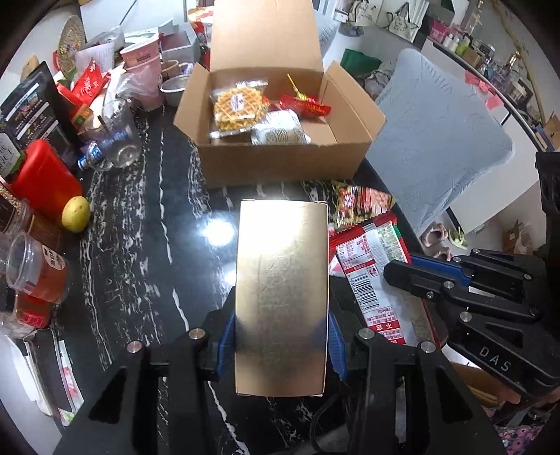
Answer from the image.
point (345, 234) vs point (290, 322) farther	Point (345, 234)
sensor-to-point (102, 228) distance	0.256 m
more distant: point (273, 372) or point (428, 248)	Point (428, 248)
